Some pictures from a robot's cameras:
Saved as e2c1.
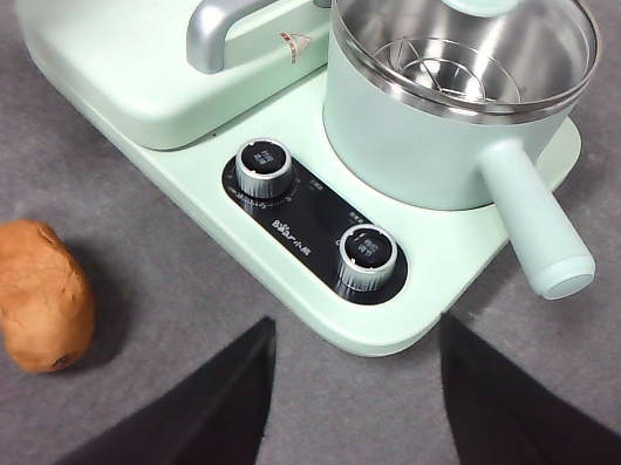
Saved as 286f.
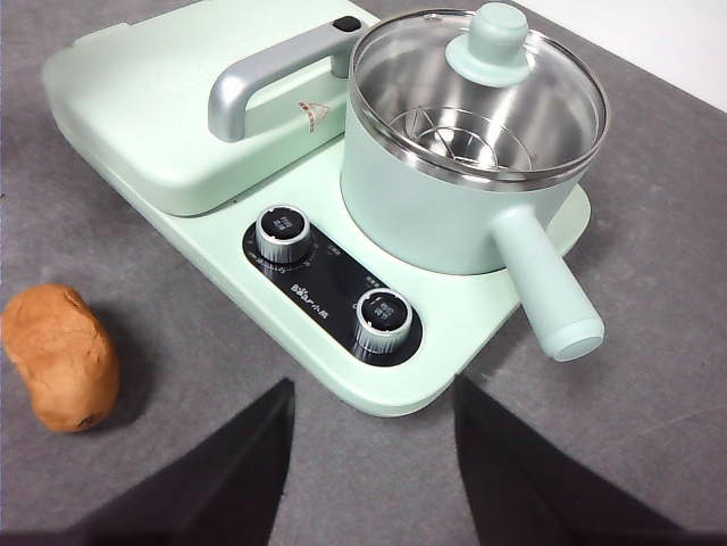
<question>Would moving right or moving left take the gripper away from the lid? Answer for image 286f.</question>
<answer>Left.</answer>
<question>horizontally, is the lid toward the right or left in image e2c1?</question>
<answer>Right.</answer>
